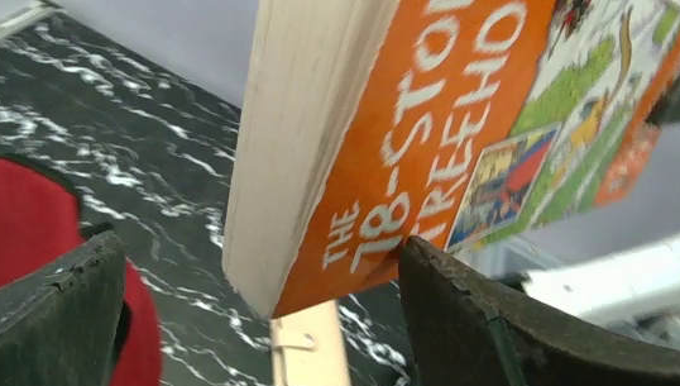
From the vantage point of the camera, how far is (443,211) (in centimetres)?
15.2

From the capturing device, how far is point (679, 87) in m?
0.215

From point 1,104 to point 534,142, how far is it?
0.703m

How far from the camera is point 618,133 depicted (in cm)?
20.9

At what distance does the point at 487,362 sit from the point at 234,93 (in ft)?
2.629

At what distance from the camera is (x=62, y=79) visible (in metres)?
0.726

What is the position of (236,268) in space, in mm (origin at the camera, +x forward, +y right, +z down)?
(132, -25, 18)

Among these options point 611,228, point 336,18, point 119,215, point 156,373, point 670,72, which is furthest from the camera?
point 611,228

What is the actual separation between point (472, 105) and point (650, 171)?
0.730m

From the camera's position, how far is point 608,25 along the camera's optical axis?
0.155 meters

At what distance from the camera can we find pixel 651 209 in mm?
792

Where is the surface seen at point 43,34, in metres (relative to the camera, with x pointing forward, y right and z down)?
(0.773, -0.451, -0.241)

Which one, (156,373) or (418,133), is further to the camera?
(156,373)

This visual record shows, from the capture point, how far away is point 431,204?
145mm

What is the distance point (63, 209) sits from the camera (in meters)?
0.402

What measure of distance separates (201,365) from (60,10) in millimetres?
635

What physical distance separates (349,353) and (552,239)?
41.1cm

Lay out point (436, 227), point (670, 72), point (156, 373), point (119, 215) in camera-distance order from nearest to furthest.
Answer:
point (436, 227)
point (670, 72)
point (156, 373)
point (119, 215)

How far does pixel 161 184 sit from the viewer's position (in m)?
0.673

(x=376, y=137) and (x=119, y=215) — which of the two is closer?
(x=376, y=137)

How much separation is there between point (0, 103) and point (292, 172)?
2.310 ft

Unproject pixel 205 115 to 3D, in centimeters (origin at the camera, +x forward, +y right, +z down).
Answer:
(79.4, -20.2, -11.5)

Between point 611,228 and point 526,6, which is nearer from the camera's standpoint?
point 526,6
